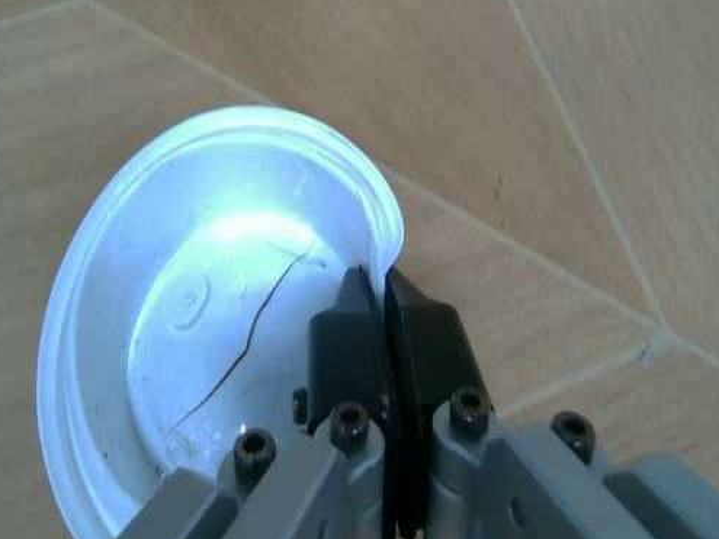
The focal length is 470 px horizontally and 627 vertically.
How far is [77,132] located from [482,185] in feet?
0.42

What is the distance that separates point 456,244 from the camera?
0.14 meters

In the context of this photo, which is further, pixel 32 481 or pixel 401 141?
pixel 401 141

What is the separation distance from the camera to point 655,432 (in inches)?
5.09

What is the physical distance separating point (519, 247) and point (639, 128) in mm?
54

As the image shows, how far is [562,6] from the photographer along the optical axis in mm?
171

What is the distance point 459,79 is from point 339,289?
70 mm

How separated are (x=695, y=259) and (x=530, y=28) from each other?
0.08 m

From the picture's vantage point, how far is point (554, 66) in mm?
163

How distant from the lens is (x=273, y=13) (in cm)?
16.3

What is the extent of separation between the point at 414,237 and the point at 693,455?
8.6cm

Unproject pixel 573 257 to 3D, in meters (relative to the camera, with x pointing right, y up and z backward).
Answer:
(0.063, 0.002, -0.143)

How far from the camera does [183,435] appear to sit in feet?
0.41

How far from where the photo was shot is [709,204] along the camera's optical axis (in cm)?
15.1

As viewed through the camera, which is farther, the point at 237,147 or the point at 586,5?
the point at 586,5

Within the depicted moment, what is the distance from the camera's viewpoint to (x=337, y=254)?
140mm

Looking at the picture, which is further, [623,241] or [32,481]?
[623,241]

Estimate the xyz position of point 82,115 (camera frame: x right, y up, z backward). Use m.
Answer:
(-0.091, 0.038, -0.146)

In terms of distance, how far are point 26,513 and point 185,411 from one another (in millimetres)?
43

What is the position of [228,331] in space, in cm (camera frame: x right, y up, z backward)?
(-3.8, -1.4, -13.1)

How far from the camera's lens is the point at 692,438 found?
0.425 ft
